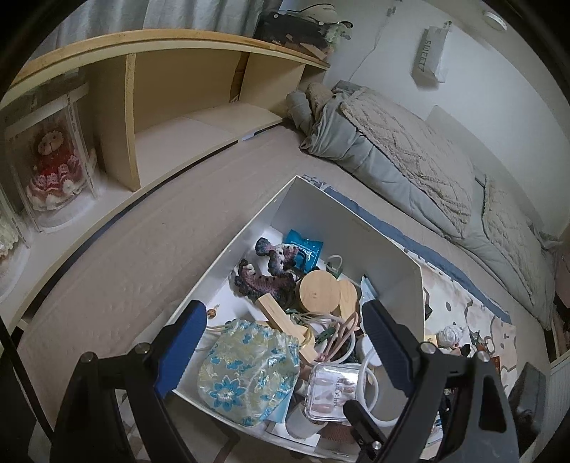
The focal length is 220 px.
1. So how far away from us is point (308, 160) in this picture? No need to be exact.
approx. 64 cm
2. Is point (445, 127) more in the foreground than point (293, 195)?
no
3. Need the farther of point (236, 188) and point (469, 261) from the camera.
point (469, 261)
4. Calculate the distance from point (438, 109) to point (445, 127). No need to be exact.
approx. 10 cm
5. Distance between point (308, 160) and point (469, 261) please
No need to be exact.
approx. 74 cm
